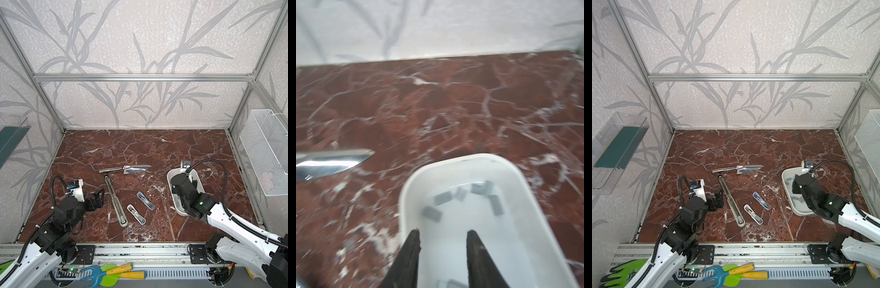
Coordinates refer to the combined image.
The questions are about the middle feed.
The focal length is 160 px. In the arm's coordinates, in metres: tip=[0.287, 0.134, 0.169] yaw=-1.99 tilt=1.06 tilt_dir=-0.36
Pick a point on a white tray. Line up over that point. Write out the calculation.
White tray: at (465, 157)
Going straight down, the gripper lands at: (450, 251)
Offset right in the picture ≈ 0.028 m
Offset up in the picture ≈ 0.104 m
Picture right, in the arm's axes = (cos(yaw), sin(yaw)) = (cos(-1.99), sin(-1.99)) = (-0.407, -0.913)
Picture up, in the arm's axes = (-sin(yaw), cos(yaw)) = (0.913, -0.407)
Move = offset right × picture right + offset up × picture up = 0.028 × (-0.407, -0.913) + 0.104 × (0.913, -0.407) = (0.084, -0.068) m
Target = tip + move = (0.287, 0.134) + (0.084, -0.068) = (0.371, 0.066) m
Distance to move = √(0.084² + (-0.068)²) = 0.108 m
Lined up to begin with (within 0.02 m)? 0.108 ≥ 0.02, so no
